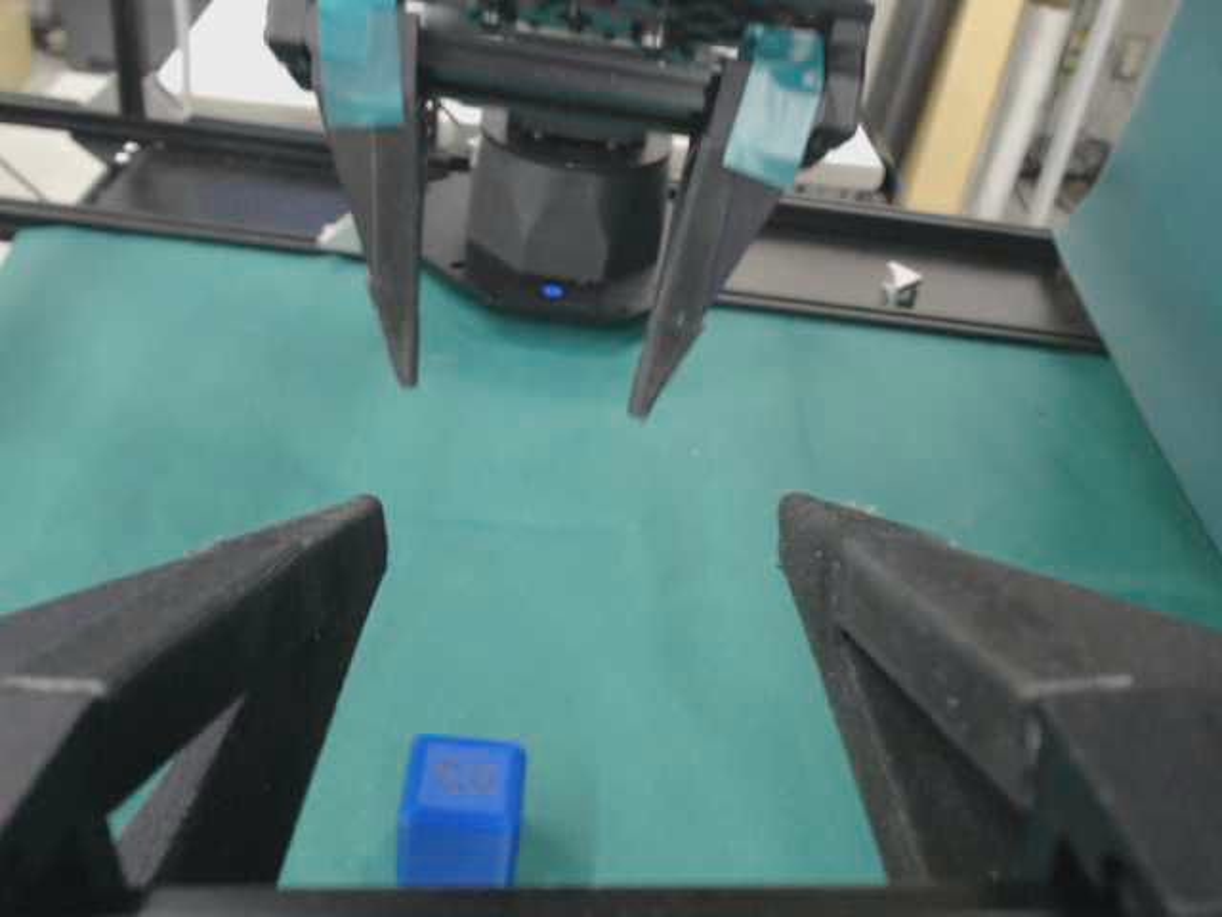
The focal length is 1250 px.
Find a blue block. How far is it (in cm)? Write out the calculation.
Location: (464, 791)
Edge pixels: (401, 808), (519, 821)
Size in pixels = √((519 − 401)² + (821 − 808)²) = 119 px
Real size ≈ 3.7 cm
Depth = focal length × real size / size in pixels = 1250 × 3.7 / 119 = 38.9 cm
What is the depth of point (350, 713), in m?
0.476
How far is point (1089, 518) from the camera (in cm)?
65.0
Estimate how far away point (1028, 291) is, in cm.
85.1
